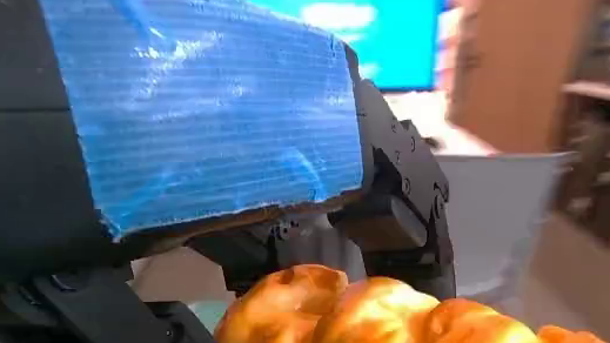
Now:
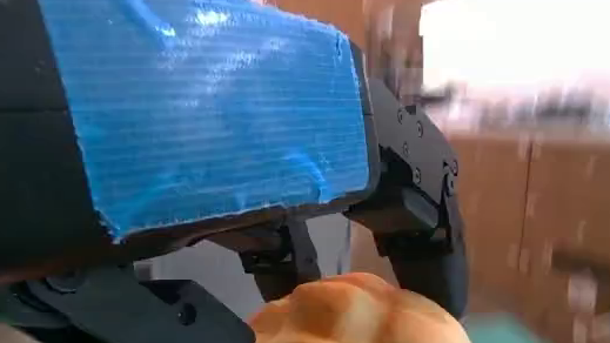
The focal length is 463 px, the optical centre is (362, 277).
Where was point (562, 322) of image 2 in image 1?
out of view
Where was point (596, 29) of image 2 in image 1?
out of view
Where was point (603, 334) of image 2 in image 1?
out of view
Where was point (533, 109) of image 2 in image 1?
out of view
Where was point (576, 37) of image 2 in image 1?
out of view
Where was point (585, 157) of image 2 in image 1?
out of view
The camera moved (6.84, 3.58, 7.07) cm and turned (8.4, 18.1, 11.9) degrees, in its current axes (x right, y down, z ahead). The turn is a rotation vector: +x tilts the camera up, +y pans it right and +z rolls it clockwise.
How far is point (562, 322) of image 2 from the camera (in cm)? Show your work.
In image 1: out of view, so can't triangulate
Depth ≈ 165.7 cm
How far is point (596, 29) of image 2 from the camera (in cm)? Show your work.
In image 1: out of view, so can't triangulate
Depth ≈ 184.5 cm
